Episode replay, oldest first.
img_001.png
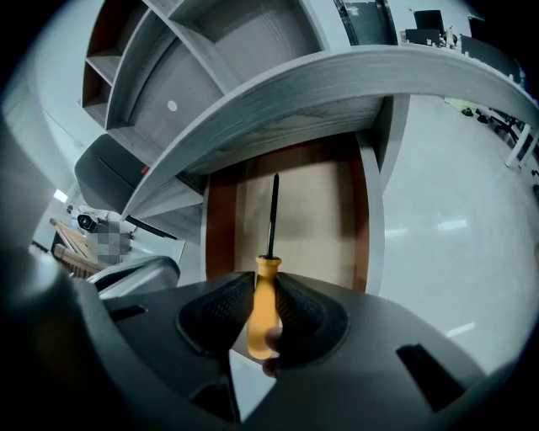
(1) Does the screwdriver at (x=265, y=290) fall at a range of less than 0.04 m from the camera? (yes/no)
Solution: no
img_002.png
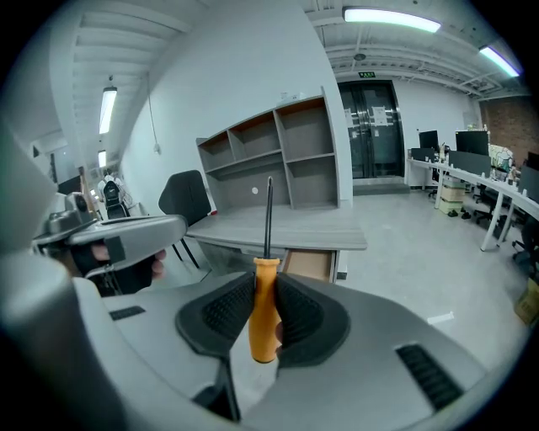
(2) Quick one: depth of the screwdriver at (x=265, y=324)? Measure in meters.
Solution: roughly 0.098 m
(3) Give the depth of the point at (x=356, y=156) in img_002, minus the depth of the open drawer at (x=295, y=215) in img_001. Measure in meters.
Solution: 2.394 m
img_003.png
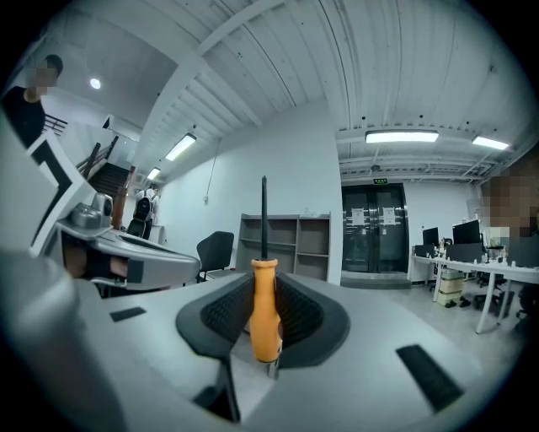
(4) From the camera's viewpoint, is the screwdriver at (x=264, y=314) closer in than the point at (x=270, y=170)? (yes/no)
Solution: yes
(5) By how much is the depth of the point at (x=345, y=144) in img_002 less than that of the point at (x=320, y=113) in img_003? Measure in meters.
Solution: 0.672 m
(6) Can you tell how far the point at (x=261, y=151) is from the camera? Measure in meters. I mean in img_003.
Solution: roughly 1.570 m
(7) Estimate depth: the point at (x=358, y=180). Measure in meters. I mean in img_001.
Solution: roughly 0.101 m
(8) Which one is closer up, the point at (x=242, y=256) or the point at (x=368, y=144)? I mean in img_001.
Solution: the point at (x=368, y=144)
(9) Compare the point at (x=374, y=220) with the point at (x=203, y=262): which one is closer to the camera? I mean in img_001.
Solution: the point at (x=374, y=220)
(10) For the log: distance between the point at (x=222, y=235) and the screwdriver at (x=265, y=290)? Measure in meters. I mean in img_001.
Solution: roughly 0.109 m
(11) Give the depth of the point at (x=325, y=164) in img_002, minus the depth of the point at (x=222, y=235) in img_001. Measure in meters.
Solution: 0.484 m
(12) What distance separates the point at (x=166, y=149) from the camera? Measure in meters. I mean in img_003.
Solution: roughly 2.417 m
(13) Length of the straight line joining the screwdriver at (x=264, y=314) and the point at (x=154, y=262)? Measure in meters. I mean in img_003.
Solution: roughly 0.102 m
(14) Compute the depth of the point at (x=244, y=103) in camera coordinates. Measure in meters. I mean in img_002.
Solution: roughly 0.670 m
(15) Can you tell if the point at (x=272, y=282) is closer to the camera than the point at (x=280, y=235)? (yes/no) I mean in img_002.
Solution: yes
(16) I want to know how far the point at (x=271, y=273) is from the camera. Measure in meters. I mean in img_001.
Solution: roughly 0.102 m
